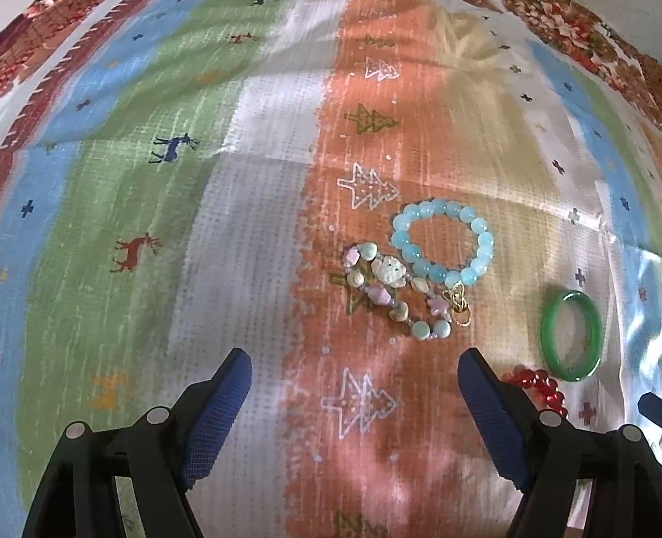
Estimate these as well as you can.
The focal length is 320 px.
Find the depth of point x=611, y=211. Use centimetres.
24.5 cm
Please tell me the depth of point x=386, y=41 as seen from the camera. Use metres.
0.280 m
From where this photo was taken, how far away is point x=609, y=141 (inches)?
12.3 in
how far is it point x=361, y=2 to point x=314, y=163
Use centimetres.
29.1 cm
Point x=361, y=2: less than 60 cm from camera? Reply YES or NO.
YES
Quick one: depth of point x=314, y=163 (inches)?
8.3 in
